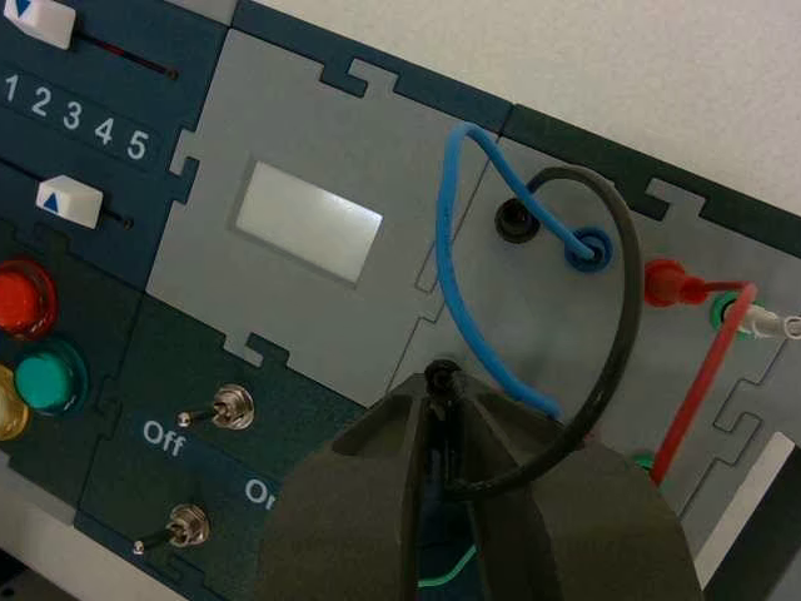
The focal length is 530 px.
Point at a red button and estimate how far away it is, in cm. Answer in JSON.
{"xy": [18, 291], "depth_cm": 20.2}
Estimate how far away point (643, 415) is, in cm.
16.1
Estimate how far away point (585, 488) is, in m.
0.07
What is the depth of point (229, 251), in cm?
18.7
